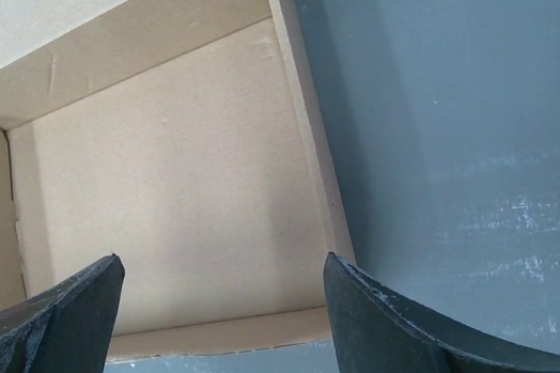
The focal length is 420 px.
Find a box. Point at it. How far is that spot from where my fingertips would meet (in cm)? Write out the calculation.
Where the fingertips would meet: at (222, 264), depth ≈ 14.9 cm
Box: at (155, 137), depth ≈ 29.0 cm
Ahead = object depth − fingertip depth = 29.0 − 14.9 = 14.1 cm
Right of the fingertips ≈ -5.0 cm
Down from the fingertips ≈ -6.9 cm
Straight-line distance = √(ahead² + right² + down²) = √(14.1² + (-5.0)² + (-6.9)²) = 16.5 cm
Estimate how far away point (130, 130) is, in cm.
29.8
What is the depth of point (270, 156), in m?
0.26
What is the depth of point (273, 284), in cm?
25.7
